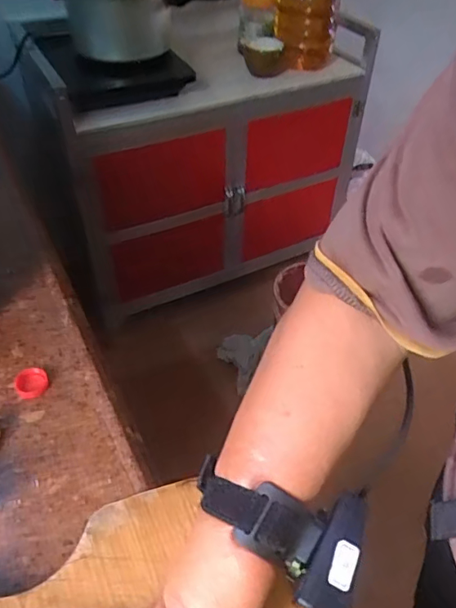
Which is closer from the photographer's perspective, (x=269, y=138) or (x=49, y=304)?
(x=49, y=304)

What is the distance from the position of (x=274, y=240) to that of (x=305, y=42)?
509mm

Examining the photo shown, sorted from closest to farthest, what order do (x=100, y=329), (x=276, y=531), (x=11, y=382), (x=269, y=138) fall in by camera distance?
(x=276, y=531) → (x=11, y=382) → (x=269, y=138) → (x=100, y=329)

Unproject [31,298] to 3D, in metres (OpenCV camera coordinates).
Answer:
(-0.211, -0.006, 0.554)

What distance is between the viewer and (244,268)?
56.97 inches

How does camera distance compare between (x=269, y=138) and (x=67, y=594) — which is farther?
(x=269, y=138)

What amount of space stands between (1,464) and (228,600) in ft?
0.799

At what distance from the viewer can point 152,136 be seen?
1045 millimetres

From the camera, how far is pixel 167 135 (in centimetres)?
105.7

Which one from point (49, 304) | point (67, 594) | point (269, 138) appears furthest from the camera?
point (269, 138)

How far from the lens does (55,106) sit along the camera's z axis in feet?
3.003

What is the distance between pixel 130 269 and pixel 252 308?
0.418 metres

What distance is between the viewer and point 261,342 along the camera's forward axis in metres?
1.414

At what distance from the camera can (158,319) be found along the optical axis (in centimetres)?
141.9

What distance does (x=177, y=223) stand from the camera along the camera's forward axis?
1259mm

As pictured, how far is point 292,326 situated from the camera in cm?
30.6

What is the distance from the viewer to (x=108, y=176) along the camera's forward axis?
1.080 m

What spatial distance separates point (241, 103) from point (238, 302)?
0.604 m

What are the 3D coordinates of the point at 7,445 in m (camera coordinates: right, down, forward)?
(-0.187, 0.120, 0.439)

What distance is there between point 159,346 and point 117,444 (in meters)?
1.026

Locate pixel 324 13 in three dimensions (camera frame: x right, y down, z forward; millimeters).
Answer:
(215, -651, 1128)

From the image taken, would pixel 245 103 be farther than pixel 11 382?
Yes

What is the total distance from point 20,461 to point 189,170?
0.857m
